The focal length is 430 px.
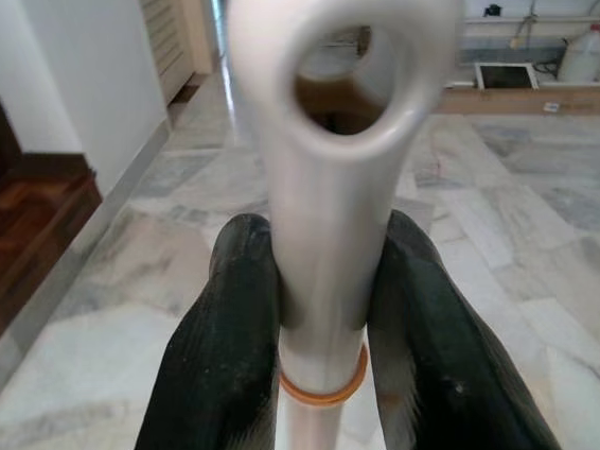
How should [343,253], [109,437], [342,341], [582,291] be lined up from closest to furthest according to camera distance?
[343,253], [342,341], [109,437], [582,291]

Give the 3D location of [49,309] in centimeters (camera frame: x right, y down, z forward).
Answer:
(-60.1, 20.2, 102.2)

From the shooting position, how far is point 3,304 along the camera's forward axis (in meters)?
0.89

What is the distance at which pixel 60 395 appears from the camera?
87.9 centimetres

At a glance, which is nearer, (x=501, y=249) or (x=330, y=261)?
(x=330, y=261)

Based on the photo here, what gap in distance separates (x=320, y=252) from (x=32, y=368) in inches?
42.36

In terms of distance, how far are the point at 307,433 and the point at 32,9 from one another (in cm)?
115.1

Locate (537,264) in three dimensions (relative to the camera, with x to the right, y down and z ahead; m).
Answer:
(0.605, 0.101, 1.114)

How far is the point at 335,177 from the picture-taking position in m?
0.06

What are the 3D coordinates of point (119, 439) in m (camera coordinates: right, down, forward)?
(-0.342, 0.407, 0.814)

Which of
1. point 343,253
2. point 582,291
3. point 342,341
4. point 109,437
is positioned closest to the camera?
point 343,253

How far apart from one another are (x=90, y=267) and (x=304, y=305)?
47.91 inches

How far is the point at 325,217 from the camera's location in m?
0.07

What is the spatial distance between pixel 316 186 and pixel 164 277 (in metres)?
1.12

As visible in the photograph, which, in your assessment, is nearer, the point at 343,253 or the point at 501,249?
the point at 343,253

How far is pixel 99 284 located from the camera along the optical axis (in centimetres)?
110.9

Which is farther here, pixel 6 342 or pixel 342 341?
pixel 6 342

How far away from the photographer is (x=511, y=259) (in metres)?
1.13

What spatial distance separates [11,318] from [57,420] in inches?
9.50

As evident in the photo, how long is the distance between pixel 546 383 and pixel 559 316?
183 millimetres

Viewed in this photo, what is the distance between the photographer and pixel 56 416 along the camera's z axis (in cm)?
84.7

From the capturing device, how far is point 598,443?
31.61 inches

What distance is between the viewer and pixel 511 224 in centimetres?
124.0
